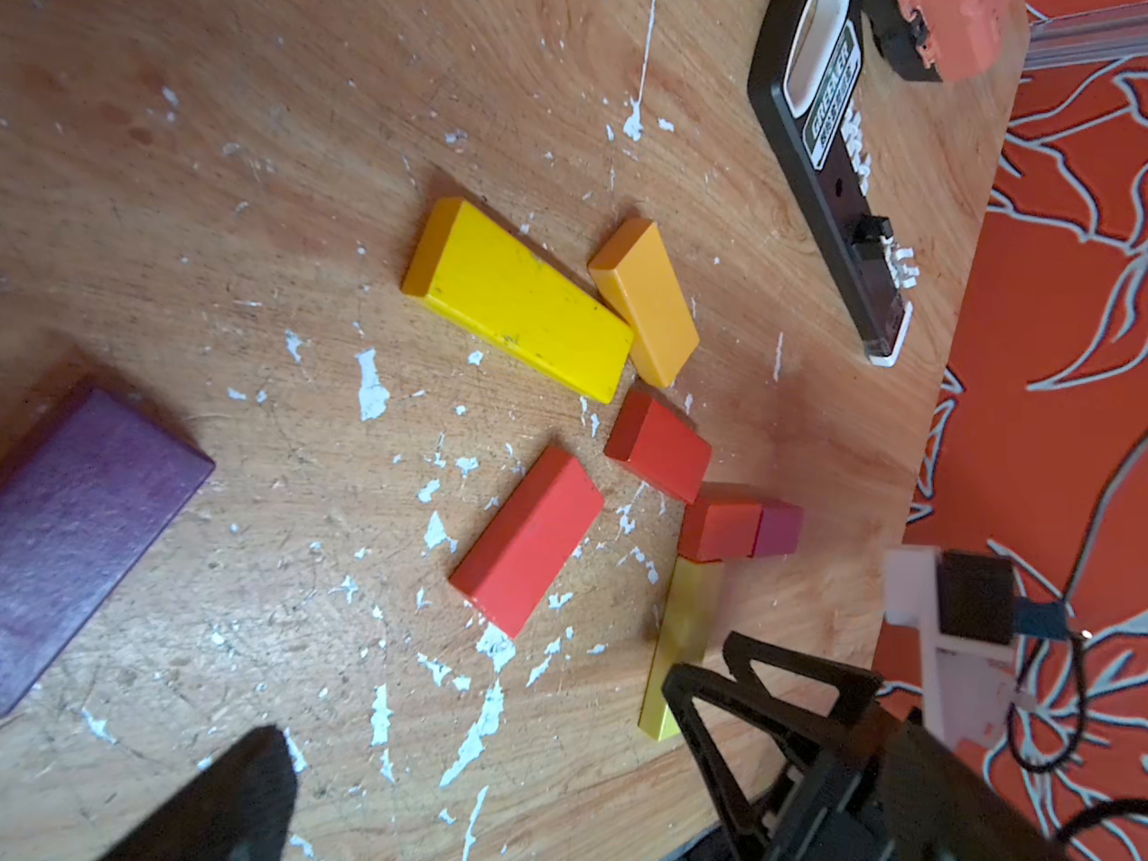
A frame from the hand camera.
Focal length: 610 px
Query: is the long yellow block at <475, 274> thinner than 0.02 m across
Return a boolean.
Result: false
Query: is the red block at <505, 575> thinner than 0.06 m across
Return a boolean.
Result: true
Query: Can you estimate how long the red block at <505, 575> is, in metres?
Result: 0.060 m
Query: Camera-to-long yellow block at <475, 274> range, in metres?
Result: 0.179 m
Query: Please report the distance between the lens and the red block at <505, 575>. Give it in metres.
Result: 0.212 m
